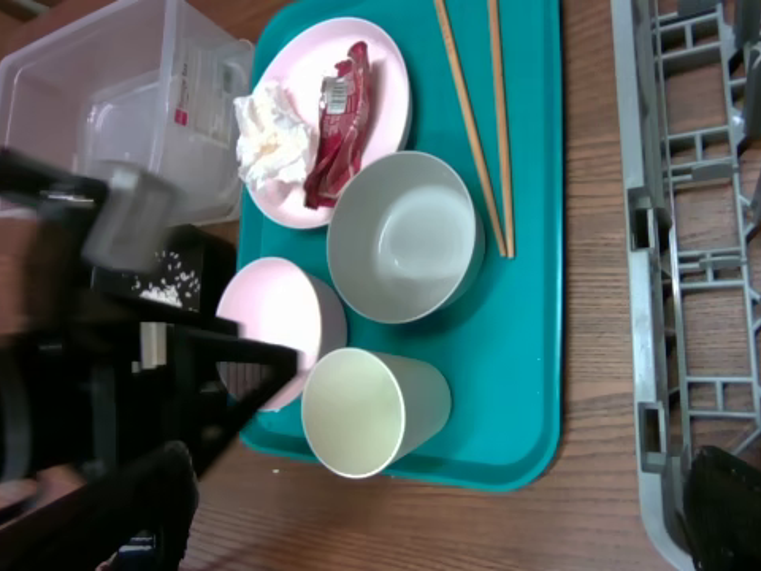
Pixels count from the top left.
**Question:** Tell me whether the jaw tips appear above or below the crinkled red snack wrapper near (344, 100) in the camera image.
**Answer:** below

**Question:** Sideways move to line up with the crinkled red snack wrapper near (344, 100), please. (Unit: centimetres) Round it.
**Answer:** 8 centimetres left

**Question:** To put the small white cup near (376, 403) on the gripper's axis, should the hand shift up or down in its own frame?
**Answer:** down

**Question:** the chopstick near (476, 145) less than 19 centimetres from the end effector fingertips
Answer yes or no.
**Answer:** no

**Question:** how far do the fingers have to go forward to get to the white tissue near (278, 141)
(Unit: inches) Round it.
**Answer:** 15 inches

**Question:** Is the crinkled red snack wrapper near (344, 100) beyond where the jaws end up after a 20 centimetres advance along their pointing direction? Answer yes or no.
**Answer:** yes

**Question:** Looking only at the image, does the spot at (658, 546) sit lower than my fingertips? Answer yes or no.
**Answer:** yes

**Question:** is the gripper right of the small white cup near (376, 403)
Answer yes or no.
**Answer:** yes

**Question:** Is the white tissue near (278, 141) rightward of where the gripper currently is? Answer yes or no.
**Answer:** no

